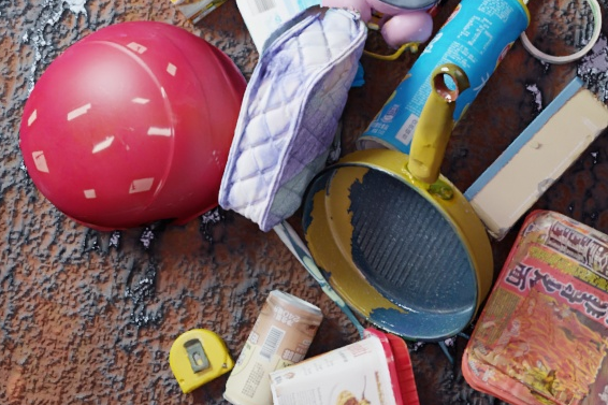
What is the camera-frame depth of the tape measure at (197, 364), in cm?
98.5
